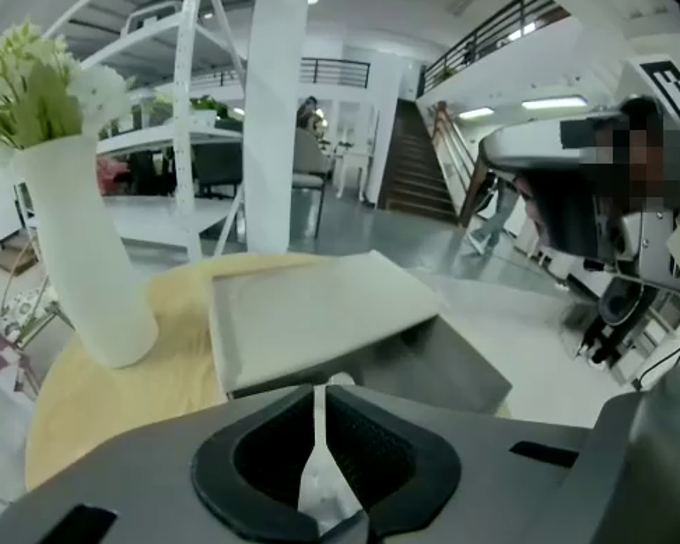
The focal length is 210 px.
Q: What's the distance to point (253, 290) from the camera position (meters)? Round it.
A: The depth is 0.20 meters.
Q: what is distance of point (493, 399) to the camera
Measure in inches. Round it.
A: Estimated at 7 inches.
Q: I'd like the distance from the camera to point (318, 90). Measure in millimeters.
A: Looks like 4796 millimeters.
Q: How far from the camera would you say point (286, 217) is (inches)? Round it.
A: Roughly 50 inches from the viewpoint.
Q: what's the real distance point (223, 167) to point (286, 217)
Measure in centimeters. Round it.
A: 56 centimeters
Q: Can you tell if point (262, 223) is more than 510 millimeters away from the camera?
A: Yes.
